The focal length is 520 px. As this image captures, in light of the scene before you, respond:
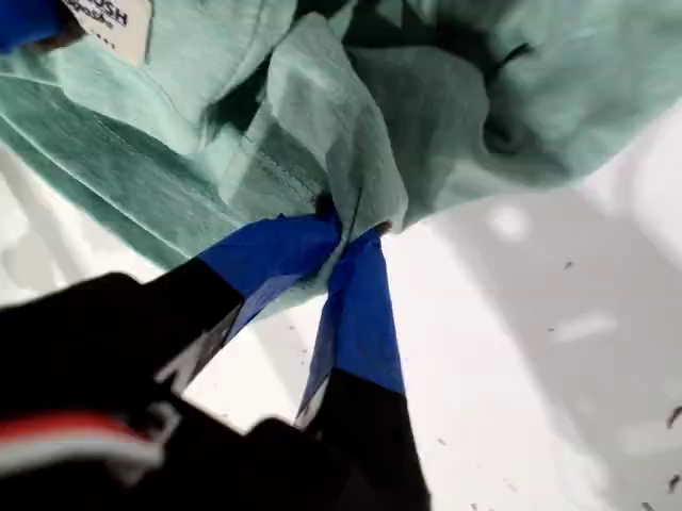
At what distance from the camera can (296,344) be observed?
278 mm

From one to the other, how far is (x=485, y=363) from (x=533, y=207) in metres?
0.075

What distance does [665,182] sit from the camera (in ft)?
0.505

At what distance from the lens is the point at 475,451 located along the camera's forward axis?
245 mm

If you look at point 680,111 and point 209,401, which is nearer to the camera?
point 680,111

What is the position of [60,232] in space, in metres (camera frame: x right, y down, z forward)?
(-0.192, -0.016, 0.365)

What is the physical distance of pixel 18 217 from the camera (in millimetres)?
387

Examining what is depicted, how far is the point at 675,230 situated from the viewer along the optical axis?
160 millimetres

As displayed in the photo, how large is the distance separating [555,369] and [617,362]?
2.2cm

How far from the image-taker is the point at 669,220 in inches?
6.26

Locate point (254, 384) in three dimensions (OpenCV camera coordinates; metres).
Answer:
(-0.050, 0.078, 0.312)

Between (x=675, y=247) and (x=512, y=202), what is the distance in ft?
0.163

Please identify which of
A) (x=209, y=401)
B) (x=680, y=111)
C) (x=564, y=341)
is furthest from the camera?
(x=209, y=401)

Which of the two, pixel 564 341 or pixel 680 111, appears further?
pixel 564 341

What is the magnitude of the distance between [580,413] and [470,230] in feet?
0.288

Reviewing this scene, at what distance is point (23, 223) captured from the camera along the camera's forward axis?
0.387 m

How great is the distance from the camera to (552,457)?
0.226 meters

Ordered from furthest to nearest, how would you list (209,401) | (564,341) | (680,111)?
1. (209,401)
2. (564,341)
3. (680,111)

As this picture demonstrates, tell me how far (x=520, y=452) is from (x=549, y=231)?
111 millimetres

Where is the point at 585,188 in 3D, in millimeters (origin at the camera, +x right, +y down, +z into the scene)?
(78, -21, 165)

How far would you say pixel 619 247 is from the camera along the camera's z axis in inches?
6.68

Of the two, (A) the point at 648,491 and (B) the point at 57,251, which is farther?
(B) the point at 57,251

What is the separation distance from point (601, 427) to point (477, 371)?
0.165ft
